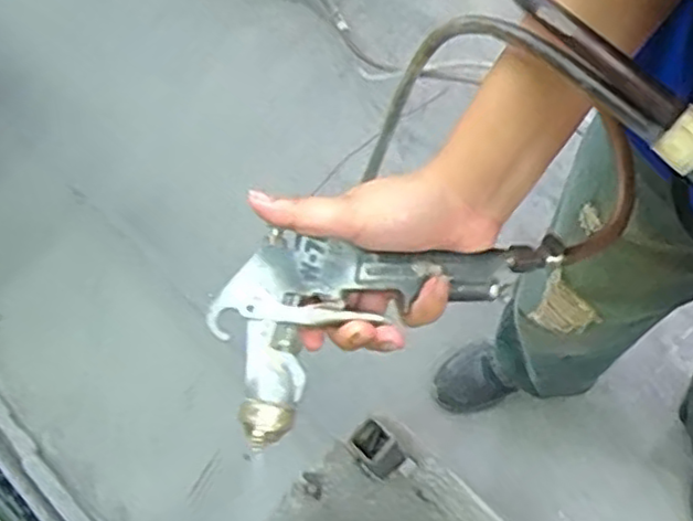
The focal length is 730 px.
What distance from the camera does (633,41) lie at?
39.1 centimetres

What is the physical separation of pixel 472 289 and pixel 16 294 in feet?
3.939

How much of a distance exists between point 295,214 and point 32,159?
3.974 feet

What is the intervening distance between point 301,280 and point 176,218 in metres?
1.077

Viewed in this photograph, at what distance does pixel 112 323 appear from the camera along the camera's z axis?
1380 mm

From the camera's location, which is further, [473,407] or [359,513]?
[473,407]

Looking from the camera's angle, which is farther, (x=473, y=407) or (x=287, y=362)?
(x=473, y=407)

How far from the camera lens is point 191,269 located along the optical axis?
4.624 ft

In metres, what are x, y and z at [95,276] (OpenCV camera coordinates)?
(-0.476, 0.030, 1.392)

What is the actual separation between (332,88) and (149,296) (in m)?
0.537

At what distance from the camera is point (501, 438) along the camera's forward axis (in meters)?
1.187

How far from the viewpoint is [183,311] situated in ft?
4.537

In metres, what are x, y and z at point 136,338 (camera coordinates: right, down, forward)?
(-0.392, 0.145, 1.369)

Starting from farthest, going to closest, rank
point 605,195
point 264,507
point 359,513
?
point 264,507
point 359,513
point 605,195

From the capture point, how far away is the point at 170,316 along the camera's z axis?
1.381 meters

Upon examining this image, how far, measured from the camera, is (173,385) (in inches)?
52.57

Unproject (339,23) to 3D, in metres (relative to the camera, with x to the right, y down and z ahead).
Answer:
(-0.015, -0.485, 1.491)

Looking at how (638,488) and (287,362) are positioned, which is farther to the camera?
(638,488)

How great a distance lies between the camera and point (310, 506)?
84.9 cm

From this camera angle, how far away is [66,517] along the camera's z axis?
1.211 m

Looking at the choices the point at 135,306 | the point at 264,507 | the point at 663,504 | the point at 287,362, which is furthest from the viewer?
the point at 135,306

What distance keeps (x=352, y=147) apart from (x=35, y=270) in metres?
0.646

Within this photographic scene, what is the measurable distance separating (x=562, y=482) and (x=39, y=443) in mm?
889
